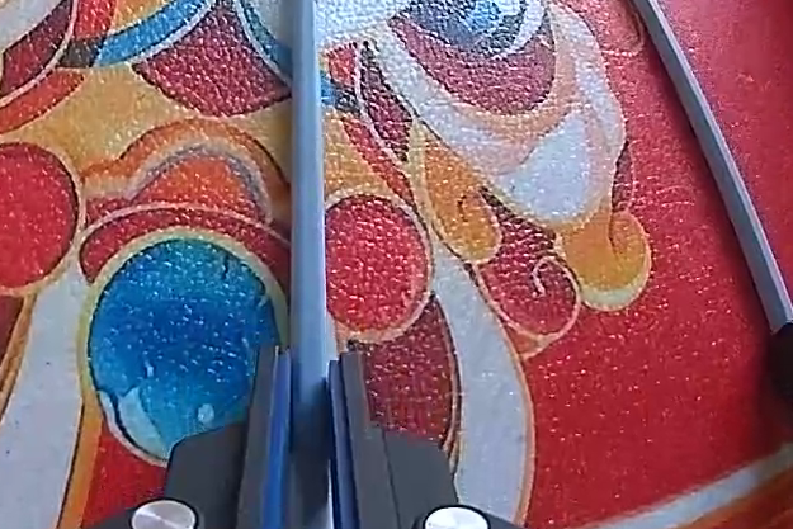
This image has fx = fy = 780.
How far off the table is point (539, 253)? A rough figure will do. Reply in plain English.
Relative to the table, the height of point (539, 253) is 0 inches.
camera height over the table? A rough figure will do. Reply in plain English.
The camera is 5 inches above the table.
